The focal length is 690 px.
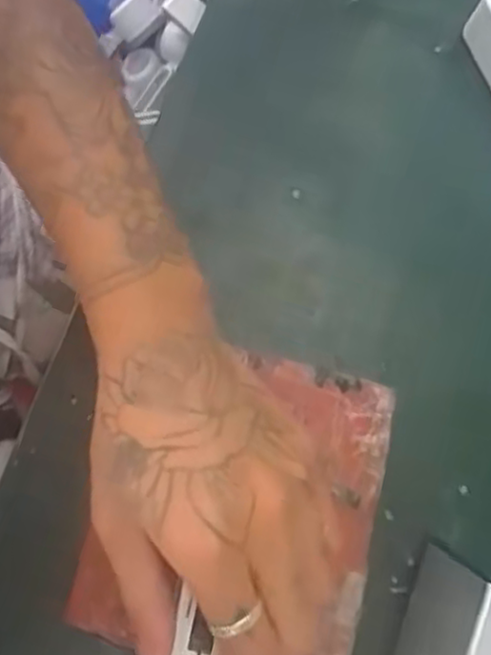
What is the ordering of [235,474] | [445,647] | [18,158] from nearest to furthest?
[235,474] → [18,158] → [445,647]

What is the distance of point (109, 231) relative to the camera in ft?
0.980

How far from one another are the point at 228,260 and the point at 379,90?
0.438 feet

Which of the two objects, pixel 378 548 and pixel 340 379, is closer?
pixel 340 379

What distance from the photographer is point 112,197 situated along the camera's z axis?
0.992 feet

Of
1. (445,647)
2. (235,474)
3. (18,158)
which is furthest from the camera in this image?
(445,647)

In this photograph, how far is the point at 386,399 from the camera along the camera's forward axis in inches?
13.76

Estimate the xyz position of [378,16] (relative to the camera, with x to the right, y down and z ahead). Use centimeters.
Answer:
(8.0, -19.0, 40.7)

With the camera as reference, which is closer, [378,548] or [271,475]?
[271,475]

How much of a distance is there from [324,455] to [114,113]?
195mm

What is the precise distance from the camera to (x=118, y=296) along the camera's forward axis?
0.981ft

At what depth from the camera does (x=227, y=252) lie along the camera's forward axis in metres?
0.393

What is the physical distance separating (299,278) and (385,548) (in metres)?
0.147

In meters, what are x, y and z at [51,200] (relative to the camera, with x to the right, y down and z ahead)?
(-0.092, -0.060, 0.311)

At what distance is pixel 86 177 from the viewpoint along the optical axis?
11.89 inches

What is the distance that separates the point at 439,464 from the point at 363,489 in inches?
2.72

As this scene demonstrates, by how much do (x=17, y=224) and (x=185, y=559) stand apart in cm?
35.0

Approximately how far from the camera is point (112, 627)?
336 mm

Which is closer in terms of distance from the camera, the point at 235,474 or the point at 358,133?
the point at 235,474

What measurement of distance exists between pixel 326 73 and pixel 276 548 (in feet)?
0.858

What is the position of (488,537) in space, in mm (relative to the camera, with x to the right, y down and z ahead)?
(125, 106, 394)

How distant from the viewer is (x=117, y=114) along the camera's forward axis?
32.3 centimetres

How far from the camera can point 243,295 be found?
1.310 ft
